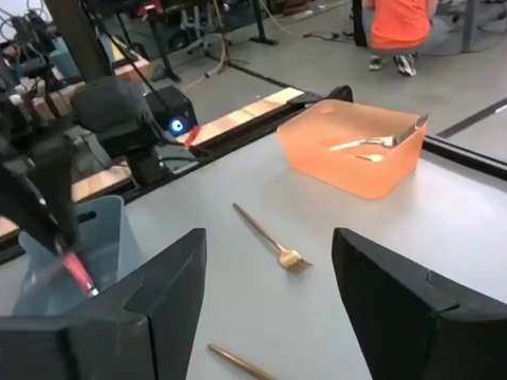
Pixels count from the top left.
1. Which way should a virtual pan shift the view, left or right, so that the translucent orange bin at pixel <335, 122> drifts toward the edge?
left
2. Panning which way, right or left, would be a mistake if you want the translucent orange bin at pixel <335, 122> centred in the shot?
left
